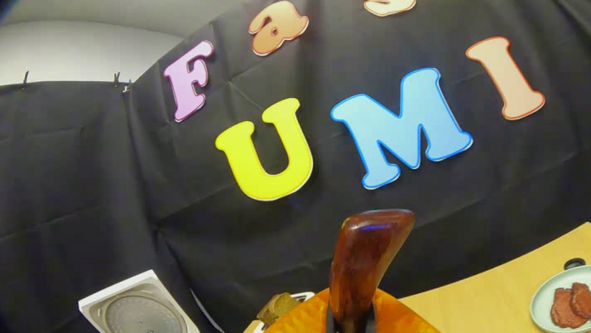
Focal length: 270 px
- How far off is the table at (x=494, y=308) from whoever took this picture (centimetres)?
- approximately 36.4 centimetres
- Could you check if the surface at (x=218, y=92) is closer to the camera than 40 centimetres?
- nope
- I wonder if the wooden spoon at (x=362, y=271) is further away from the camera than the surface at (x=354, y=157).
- nope
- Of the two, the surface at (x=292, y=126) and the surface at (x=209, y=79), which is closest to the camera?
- the surface at (x=292, y=126)
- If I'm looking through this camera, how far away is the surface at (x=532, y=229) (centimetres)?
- approximately 51.7 centimetres
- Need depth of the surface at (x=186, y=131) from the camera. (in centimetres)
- approximately 99.2 centimetres
